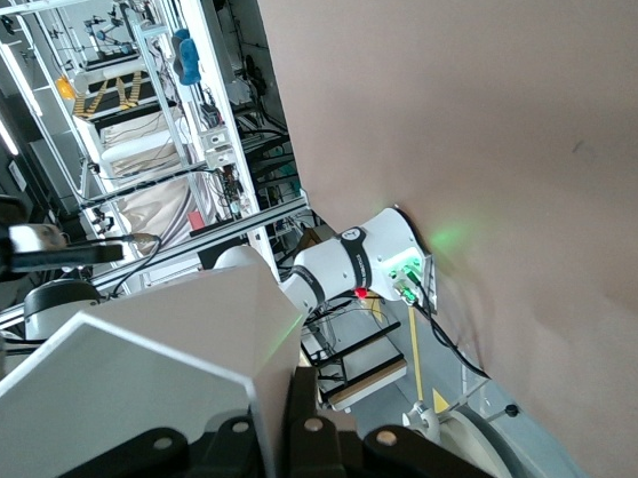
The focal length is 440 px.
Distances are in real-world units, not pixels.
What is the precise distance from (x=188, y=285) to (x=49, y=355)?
0.169ft

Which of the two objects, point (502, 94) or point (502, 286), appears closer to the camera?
point (502, 94)

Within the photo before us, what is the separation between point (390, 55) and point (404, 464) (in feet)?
2.539

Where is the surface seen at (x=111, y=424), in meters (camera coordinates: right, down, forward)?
(-0.075, 0.067, 0.160)

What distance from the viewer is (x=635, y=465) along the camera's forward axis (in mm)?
603

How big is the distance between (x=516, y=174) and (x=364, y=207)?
0.578 m

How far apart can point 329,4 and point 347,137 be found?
304 mm

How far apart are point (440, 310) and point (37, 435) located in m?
0.912

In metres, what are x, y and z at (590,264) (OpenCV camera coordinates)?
(0.332, 0.031, 0.540)

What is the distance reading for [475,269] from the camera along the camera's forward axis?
0.786 metres

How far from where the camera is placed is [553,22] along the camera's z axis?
1.508 ft

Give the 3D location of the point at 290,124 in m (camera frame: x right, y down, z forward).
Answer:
(-0.094, -0.386, 1.476)

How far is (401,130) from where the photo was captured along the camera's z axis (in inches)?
32.86

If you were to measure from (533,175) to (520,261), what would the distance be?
14.8 centimetres

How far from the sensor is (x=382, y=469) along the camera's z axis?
4.15 inches

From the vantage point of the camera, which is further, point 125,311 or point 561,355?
point 561,355

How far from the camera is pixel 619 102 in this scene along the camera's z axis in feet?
1.408

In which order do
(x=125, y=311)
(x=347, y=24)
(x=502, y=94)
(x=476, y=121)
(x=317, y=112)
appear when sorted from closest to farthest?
(x=125, y=311) < (x=502, y=94) < (x=476, y=121) < (x=347, y=24) < (x=317, y=112)

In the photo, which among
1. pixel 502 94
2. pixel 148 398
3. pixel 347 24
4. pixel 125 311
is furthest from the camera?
pixel 347 24

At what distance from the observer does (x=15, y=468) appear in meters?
0.132

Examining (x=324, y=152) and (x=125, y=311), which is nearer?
(x=125, y=311)

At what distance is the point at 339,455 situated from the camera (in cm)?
10.2

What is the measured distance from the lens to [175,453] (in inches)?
4.20
